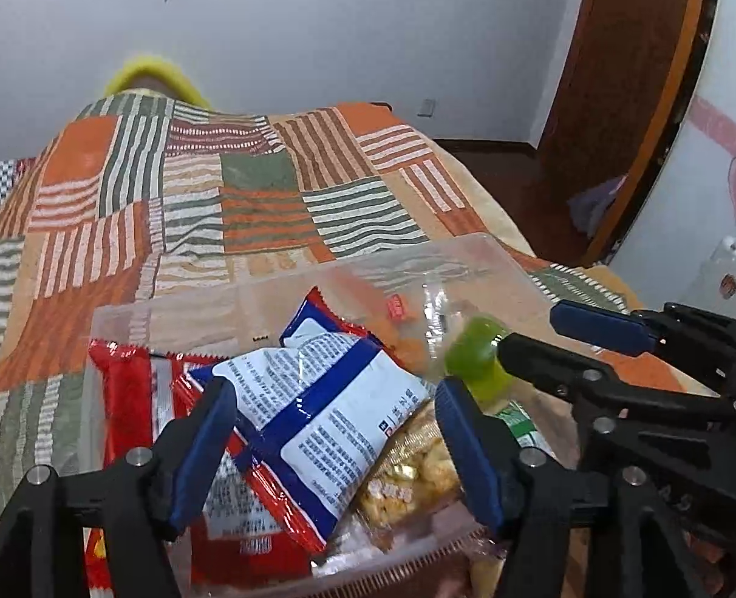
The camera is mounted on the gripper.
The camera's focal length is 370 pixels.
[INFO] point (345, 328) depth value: 18 centimeters
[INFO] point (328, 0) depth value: 109 centimeters
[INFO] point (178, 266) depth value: 35 centimeters
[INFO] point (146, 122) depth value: 53 centimeters
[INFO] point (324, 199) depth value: 50 centimeters
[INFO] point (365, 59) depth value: 135 centimeters
